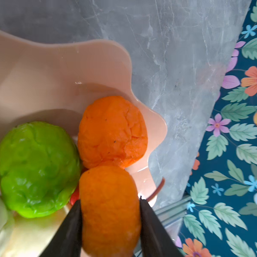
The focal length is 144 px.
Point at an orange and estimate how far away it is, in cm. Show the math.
Pixel: (109, 211)
Edge pixels: (82, 213), (139, 209)
Size in the image = sqrt((139 - 82)**2 + (213 - 209)**2) = 57 px
Physical size ~ 3.3 cm
Depth = focal length * physical size / size in the image = 144 * 3.3 / 57 = 8.3 cm
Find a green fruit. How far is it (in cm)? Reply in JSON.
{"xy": [37, 168], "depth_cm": 9.8}
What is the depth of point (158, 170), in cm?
30.8
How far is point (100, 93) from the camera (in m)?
0.137
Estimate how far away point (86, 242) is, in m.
0.077
